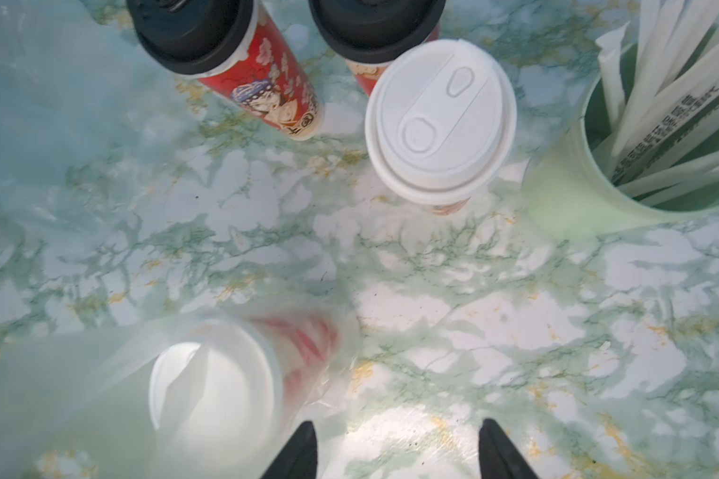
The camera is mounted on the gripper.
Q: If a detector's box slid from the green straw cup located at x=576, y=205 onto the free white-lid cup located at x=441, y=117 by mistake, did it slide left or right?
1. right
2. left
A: 2.
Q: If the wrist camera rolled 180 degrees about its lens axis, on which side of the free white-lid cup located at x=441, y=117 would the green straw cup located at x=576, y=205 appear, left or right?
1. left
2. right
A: 1.
